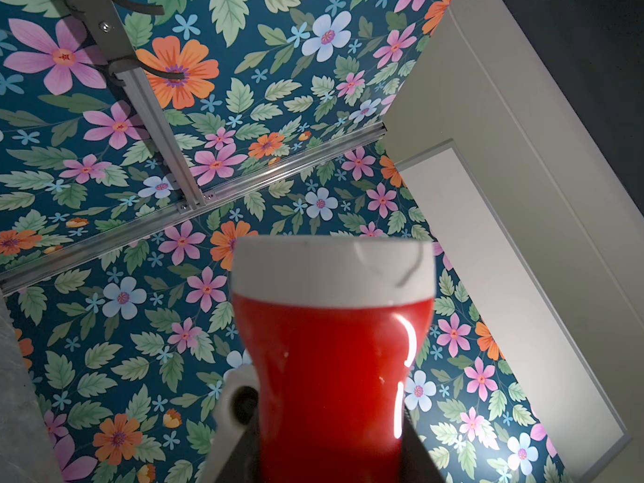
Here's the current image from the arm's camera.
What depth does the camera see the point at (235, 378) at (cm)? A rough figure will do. 17 cm
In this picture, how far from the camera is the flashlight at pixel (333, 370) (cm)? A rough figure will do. 7 cm
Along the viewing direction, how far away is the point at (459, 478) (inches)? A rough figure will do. 29 in
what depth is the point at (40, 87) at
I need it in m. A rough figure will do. 0.38 m
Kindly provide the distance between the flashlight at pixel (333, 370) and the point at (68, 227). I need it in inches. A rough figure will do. 30 in
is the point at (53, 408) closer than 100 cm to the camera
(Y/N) Y
